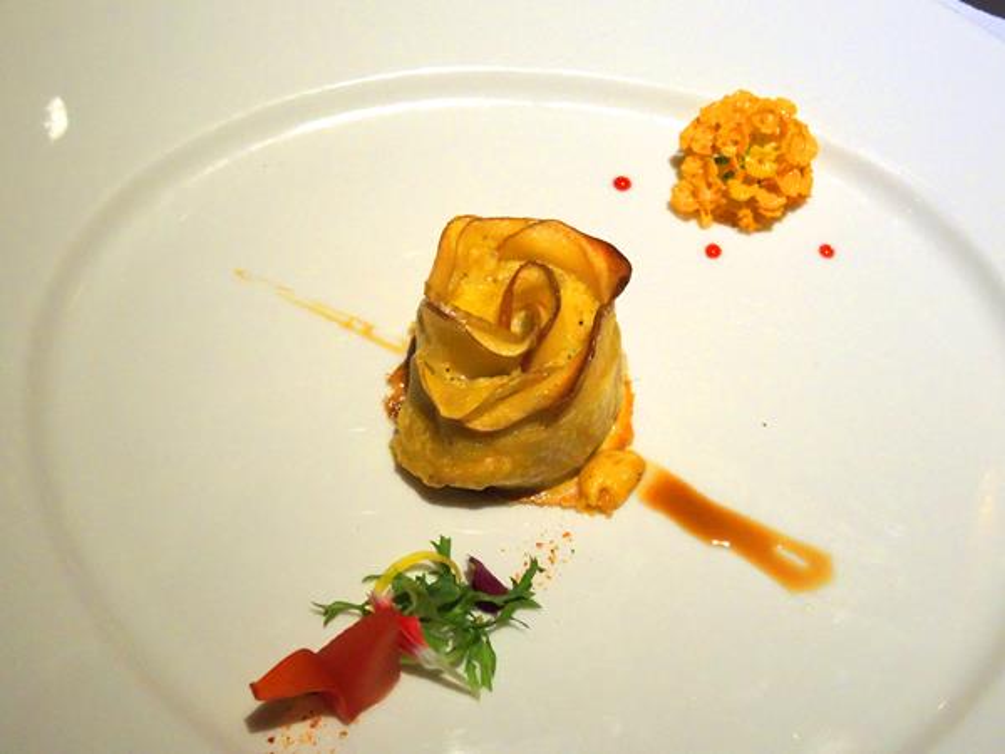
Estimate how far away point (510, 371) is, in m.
0.260
